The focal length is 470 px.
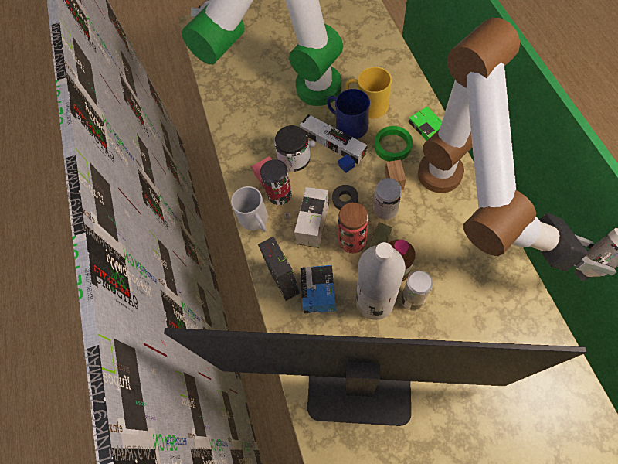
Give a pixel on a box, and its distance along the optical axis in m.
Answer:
(334, 138), 1.261 m

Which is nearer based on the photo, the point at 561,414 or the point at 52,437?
the point at 561,414

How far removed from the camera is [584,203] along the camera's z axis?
1.166 m

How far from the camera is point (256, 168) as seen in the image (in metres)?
1.235

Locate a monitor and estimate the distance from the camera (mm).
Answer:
(367, 365), 774 mm

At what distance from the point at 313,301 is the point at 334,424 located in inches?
10.26

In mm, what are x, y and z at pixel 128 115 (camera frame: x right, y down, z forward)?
(-471, -304, 1230)

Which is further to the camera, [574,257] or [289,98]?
[289,98]

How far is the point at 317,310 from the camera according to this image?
1086mm

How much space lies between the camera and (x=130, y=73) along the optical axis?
1.434m

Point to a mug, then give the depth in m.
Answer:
(247, 204), 1.226 m

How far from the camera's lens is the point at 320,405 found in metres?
1.007

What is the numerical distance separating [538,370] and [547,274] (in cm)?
78.6

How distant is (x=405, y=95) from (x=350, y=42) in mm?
264

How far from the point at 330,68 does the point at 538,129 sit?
0.581 metres

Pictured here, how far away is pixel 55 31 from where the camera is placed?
0.900 meters

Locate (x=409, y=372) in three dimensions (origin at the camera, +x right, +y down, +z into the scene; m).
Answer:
(0.180, 0.252, 0.847)

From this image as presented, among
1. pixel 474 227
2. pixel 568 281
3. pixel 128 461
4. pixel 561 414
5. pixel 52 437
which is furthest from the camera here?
pixel 52 437

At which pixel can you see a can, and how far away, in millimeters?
[276, 182], 1124 millimeters

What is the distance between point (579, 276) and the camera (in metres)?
1.007

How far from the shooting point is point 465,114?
37.79 inches
